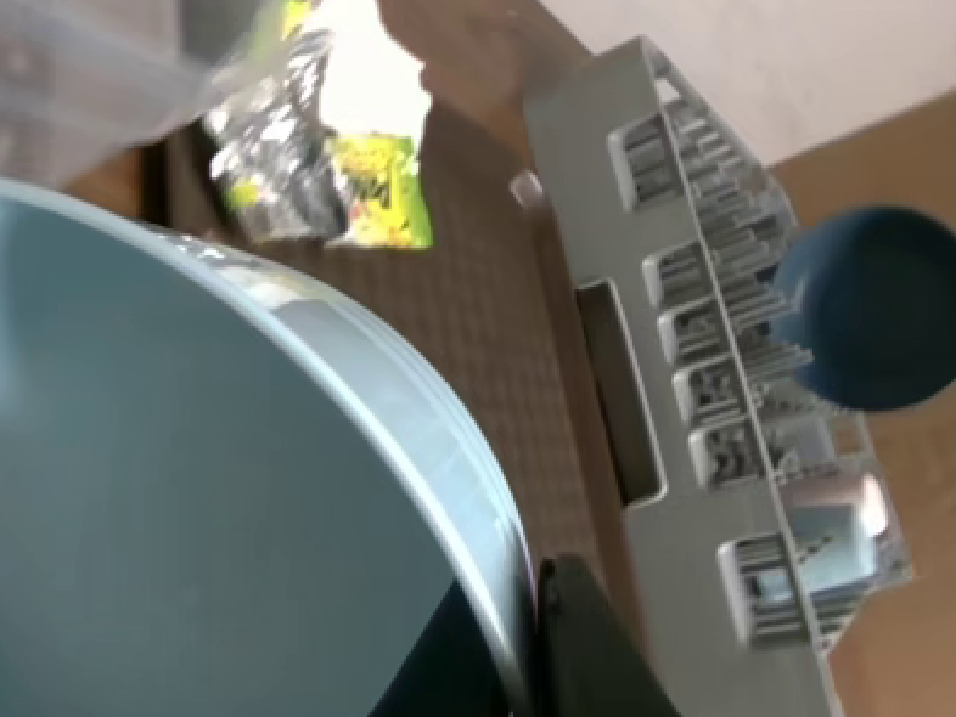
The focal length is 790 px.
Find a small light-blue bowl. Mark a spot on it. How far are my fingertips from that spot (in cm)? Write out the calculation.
Where the fingertips would meet: pixel (520, 594), depth ≈ 9.5 cm
Small light-blue bowl: pixel (876, 278), depth ≈ 79.7 cm
Forward = object depth - fingertip depth = 79.7 - 9.5 = 70.2 cm
Right of the fingertips ≈ 35.3 cm
Down from the fingertips ≈ -7.0 cm
Straight-line distance = sqrt(forward^2 + right^2 + down^2) = sqrt(70.2^2 + 35.3^2 + (-7.0)^2) = 78.9 cm
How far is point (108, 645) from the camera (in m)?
0.131
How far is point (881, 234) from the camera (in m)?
0.786
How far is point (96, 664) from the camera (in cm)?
13.0
